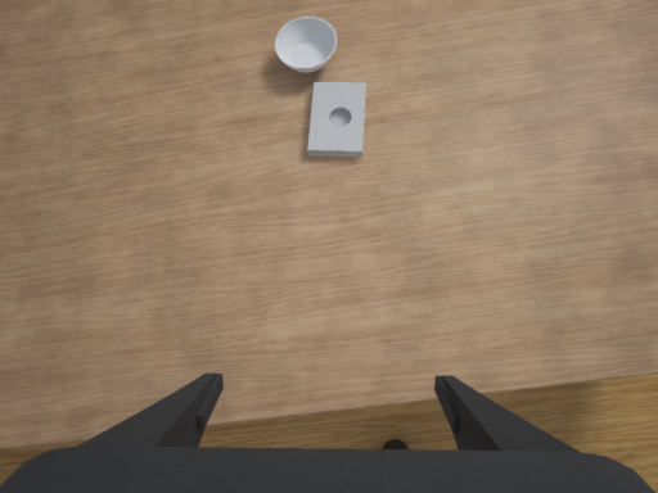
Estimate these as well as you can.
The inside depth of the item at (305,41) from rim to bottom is 1.0 inches.
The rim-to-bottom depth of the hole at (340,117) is 0.4 inches.
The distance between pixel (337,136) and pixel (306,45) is 6.2 inches.
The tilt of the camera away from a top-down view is 15°.
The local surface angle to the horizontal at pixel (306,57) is 0°.
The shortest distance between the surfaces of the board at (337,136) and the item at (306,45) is 0.6 inches.
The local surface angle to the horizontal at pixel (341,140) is 0°.
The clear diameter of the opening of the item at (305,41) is 3.1 inches.
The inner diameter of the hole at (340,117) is 1.1 inches.
